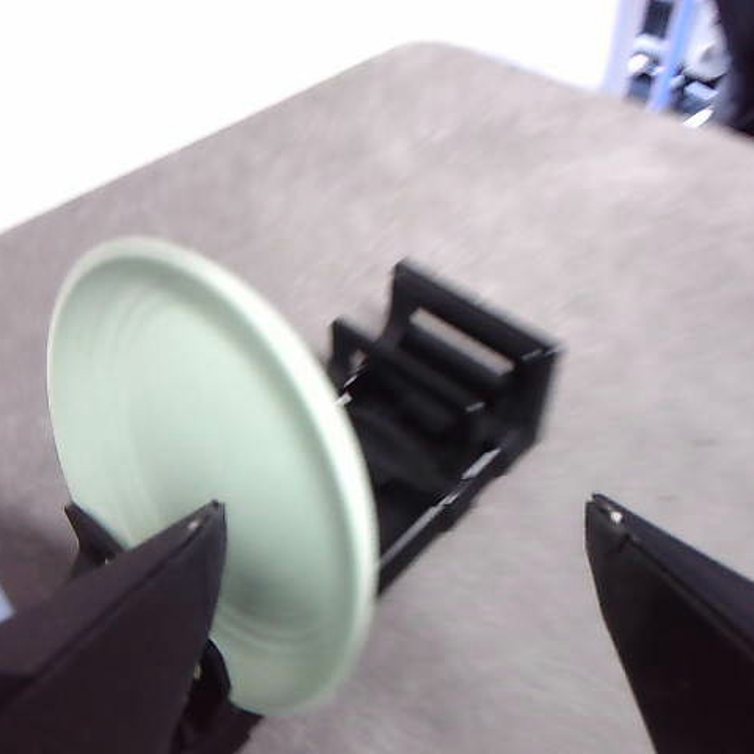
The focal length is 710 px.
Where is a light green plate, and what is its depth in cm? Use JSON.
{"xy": [190, 399], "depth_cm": 31.0}
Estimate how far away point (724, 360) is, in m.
0.488
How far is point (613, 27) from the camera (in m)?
1.225
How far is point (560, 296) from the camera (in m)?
0.535
